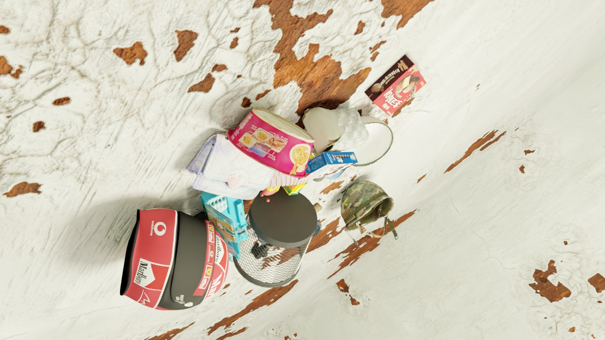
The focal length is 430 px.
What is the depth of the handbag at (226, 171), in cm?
91.4
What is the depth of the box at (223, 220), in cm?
105.0
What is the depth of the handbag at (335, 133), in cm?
105.6
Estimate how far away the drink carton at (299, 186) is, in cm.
119.2
